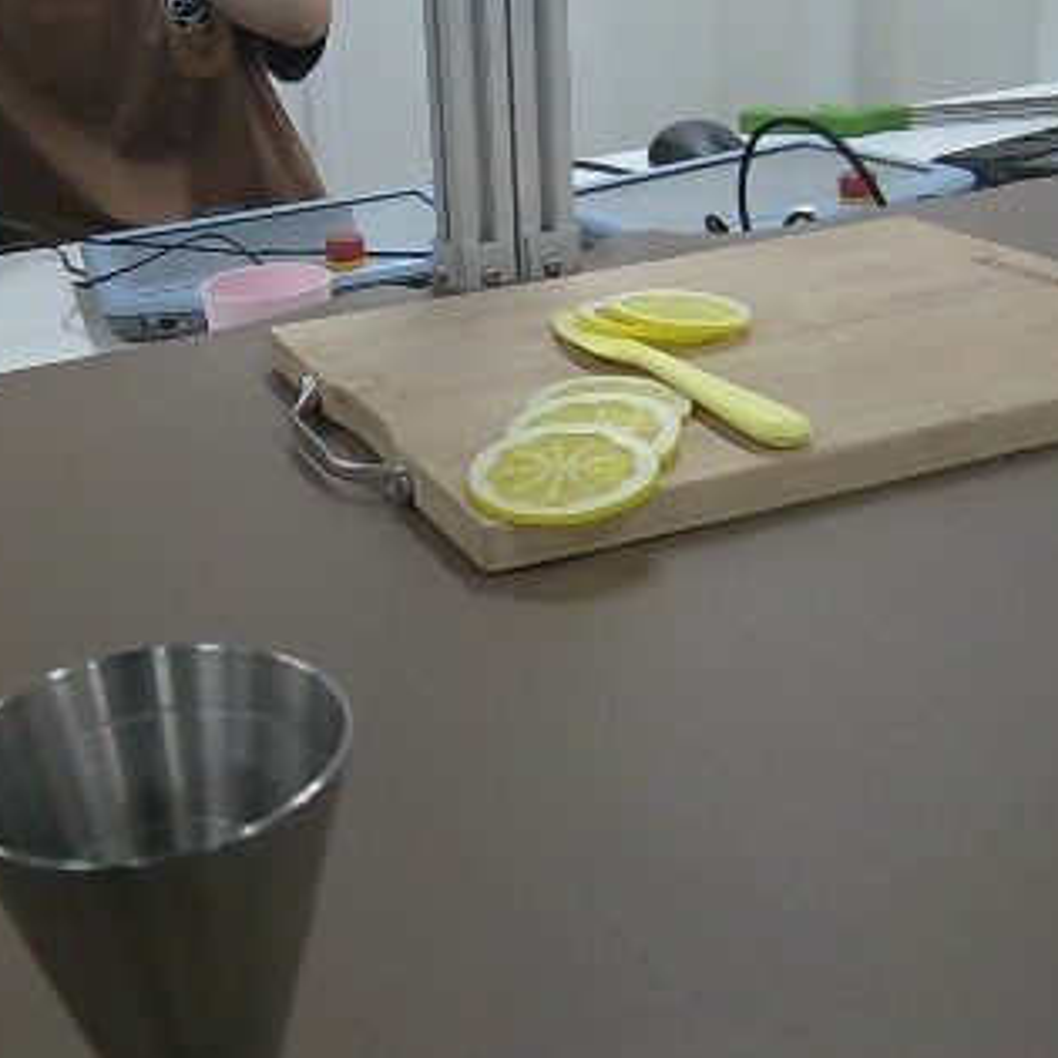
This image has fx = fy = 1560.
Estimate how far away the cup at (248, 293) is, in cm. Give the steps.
Physical span ≈ 7.9 cm
Opposite edges: (201, 303), (330, 277)
Span in pixels = sqrt((330 - 201)^2 + (303 - 277)^2) = 132 px
Distance = focal length * physical span / span in pixels = 1560 * 7.9 / 132 = 93.4 cm
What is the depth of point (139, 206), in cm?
163.4
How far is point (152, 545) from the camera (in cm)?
51.3
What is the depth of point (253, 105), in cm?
163.7
